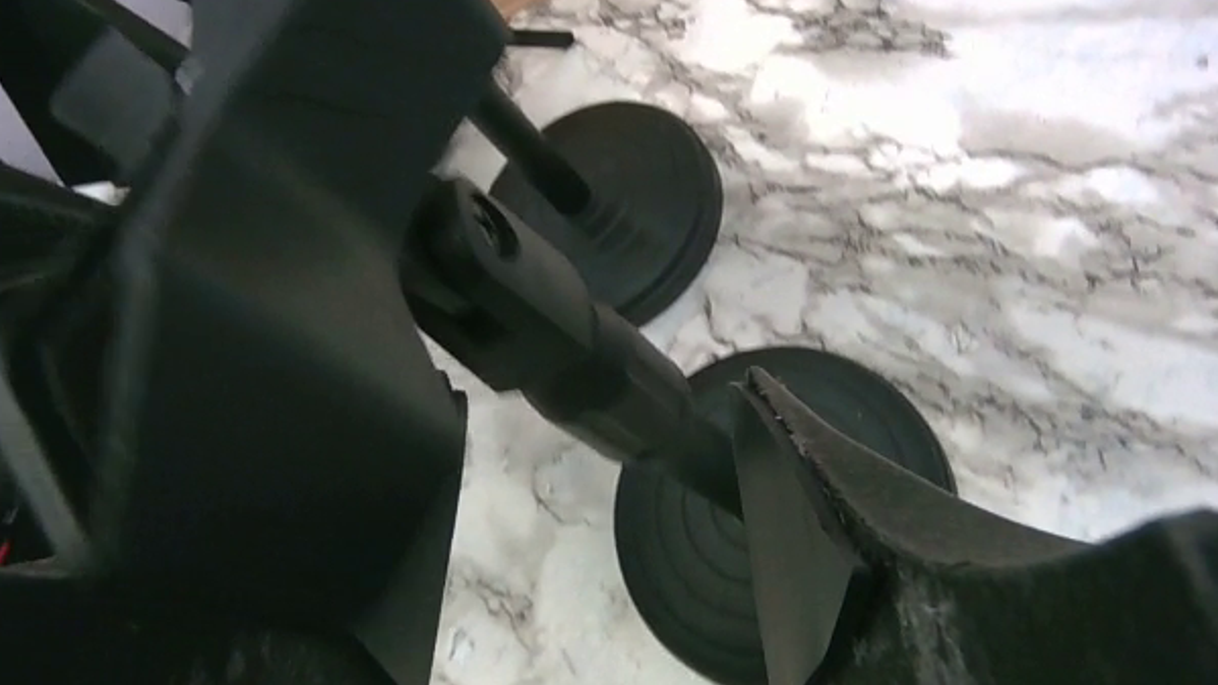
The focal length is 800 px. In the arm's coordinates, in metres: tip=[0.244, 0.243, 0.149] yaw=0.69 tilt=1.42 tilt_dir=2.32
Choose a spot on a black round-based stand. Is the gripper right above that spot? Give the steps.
Black round-based stand: at (641, 242)
Where the gripper would land: (595, 388)
Offset right in the picture ≈ -0.039 m (measured in the arm's xy plane; from this camera angle, the point appears right of the landing spot)
Offset up in the picture ≈ 0.115 m
Picture right, in the arm's axes = (cos(yaw), sin(yaw)) = (cos(0.69), sin(0.69)) = (0.771, 0.637)
Picture up, in the arm's axes = (-sin(yaw), cos(yaw)) = (-0.637, 0.771)
Move = offset right × picture right + offset up × picture up = -0.039 × (0.771, 0.637) + 0.115 × (-0.637, 0.771) = (-0.103, 0.064) m
New position = tip + move = (0.244, 0.243) + (-0.103, 0.064) = (0.141, 0.307) m
Length of the move = √((-0.103)² + 0.064²) = 0.121 m
Lined up (within 0.02 m)? 0.121 ≥ 0.02, so no
